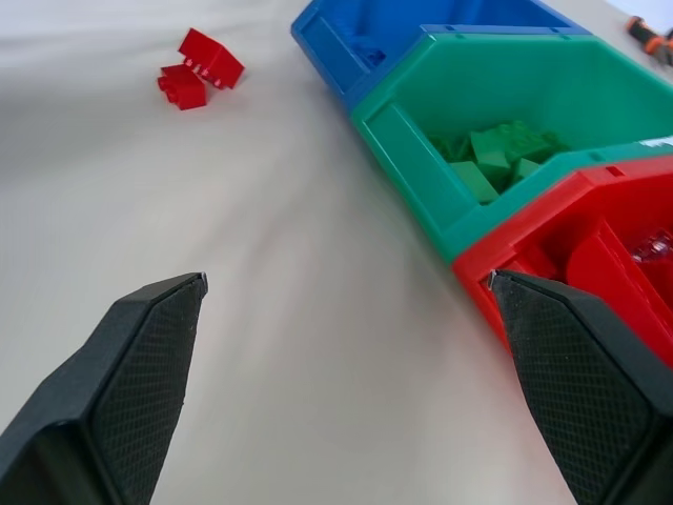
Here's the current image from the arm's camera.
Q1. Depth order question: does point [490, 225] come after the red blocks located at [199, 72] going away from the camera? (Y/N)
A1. N

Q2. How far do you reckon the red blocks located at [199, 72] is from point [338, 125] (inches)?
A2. Close to 4.1in.

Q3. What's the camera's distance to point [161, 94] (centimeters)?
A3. Close to 29.6cm.

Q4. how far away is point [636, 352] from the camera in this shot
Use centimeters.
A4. About 6.3cm from the camera.

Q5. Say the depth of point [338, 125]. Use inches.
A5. It's roughly 11.9in from the lens.

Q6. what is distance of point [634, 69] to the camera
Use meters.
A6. I'd estimate 0.265m.

